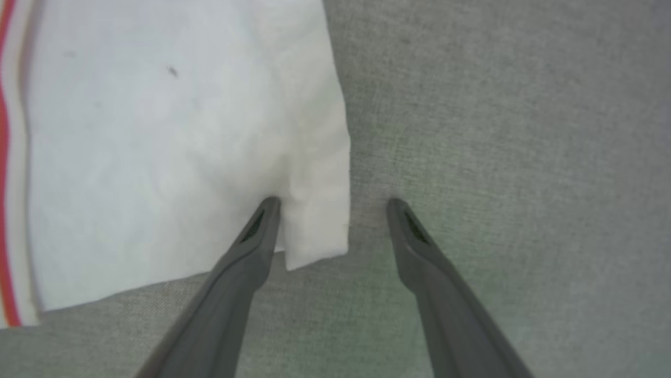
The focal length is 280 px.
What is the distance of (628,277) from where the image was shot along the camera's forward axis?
5.23 inches

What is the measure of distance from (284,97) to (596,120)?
0.415 feet

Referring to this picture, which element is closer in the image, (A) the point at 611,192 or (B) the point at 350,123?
(B) the point at 350,123

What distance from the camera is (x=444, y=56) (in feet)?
0.30

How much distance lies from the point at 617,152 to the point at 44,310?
9.15 inches

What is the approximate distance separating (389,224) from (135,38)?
97 mm

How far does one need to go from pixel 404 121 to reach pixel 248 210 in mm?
62

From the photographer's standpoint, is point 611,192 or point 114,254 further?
point 611,192

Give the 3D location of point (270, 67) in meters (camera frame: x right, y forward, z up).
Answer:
(-0.020, 0.084, 0.037)

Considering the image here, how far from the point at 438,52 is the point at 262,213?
0.262ft

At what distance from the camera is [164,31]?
0.08m

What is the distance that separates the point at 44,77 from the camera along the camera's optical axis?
7.2cm

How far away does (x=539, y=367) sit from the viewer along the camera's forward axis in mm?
130

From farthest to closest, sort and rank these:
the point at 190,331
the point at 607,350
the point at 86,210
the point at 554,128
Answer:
1. the point at 607,350
2. the point at 554,128
3. the point at 86,210
4. the point at 190,331

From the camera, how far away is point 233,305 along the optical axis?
6.8cm

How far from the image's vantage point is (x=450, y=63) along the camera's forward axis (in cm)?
9.3

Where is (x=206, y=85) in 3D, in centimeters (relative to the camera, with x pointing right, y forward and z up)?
(-4.0, 8.3, 3.2)

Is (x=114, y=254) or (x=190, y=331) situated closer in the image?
(x=190, y=331)

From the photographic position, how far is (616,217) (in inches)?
4.89

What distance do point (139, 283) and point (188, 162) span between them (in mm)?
45

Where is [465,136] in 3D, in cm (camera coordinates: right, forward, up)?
(4.7, 10.0, 1.9)

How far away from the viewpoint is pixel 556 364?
132 millimetres

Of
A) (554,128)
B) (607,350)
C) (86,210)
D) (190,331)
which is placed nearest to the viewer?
(190,331)
